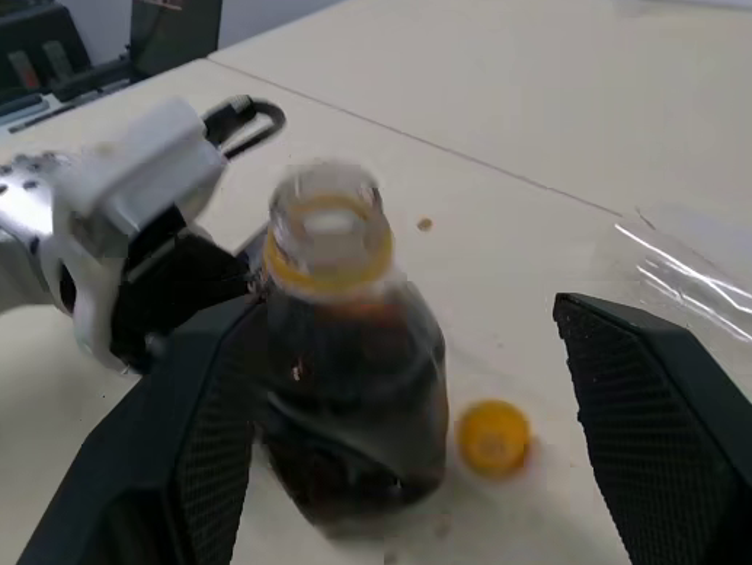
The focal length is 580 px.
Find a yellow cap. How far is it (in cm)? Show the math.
Pixel: (492, 437)
Opposite edges: (493, 399), (493, 479)
Size in the image = 479 − 399 = 80 px
Actual size ≈ 3.5 cm
Depth = focal length × actual size ÷ size in the image = 580 × 3.5 ÷ 80 = 25.4 cm
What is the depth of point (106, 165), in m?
0.162
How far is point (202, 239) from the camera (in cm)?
21.9
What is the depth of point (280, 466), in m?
0.194
